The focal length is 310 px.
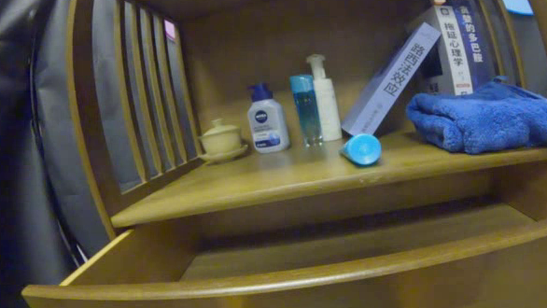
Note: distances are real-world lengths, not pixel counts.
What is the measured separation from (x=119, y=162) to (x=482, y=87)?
0.741 meters

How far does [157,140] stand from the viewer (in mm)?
455

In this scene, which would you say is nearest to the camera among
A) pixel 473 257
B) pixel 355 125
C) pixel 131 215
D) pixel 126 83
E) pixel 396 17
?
pixel 473 257

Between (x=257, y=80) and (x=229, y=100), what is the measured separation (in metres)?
0.074

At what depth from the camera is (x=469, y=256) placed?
10.9cm

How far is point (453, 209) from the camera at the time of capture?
39.2 cm

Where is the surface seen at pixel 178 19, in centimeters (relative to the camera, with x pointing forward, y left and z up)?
(60.4, 22.0, 35.3)

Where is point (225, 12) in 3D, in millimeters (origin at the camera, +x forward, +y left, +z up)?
(606, 116, 367)

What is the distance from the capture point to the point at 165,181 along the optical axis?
1.477ft

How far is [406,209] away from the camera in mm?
434

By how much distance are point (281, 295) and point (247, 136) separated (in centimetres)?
52.5

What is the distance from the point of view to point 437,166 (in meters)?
0.253

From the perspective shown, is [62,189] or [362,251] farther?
[62,189]

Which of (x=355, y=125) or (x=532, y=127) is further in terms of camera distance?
(x=355, y=125)

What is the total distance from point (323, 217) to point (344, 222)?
0.034 meters

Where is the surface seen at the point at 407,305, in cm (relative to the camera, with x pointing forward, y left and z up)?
(11.5, -6.1, -8.0)

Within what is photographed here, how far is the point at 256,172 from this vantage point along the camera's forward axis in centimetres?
38.4

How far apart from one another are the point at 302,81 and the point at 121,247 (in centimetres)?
40.9

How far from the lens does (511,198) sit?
347mm

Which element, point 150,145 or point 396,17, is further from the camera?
point 396,17

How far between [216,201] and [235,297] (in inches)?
6.59

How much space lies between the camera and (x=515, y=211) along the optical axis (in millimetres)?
330

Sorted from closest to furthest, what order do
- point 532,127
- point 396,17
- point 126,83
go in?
point 532,127
point 126,83
point 396,17
